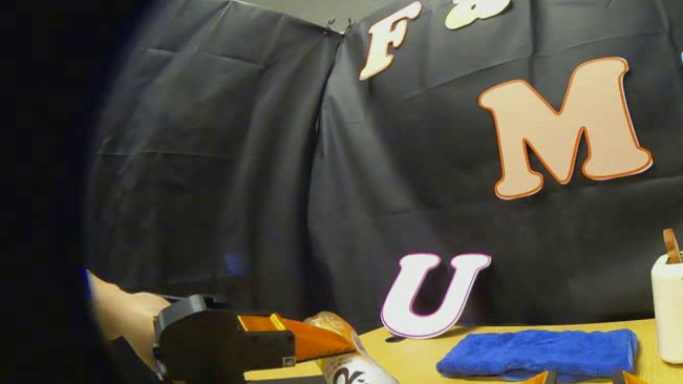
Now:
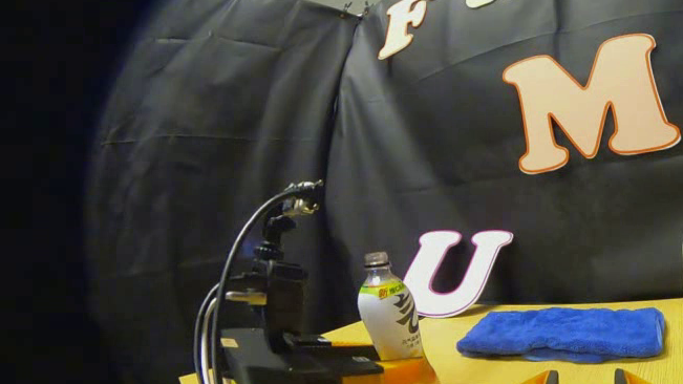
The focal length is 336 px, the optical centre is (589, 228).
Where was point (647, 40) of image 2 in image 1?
[621, 63]
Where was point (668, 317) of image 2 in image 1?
[641, 337]
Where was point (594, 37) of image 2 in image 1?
[569, 60]
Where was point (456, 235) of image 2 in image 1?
[436, 258]
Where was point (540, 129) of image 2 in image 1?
[516, 155]
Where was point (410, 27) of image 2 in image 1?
[391, 48]
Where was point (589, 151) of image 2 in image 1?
[563, 177]
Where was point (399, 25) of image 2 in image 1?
[380, 45]
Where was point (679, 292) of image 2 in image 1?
[650, 313]
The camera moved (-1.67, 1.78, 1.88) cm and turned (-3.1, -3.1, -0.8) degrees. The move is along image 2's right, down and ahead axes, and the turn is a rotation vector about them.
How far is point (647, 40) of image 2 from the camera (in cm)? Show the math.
In image 1: (621, 63)
Lens distortion: too large to triangulate
Depth by eye ≈ 67.2 cm
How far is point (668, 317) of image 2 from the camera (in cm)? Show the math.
In image 1: (641, 337)
Lens distortion: too large to triangulate
Depth by eye ≈ 60.4 cm
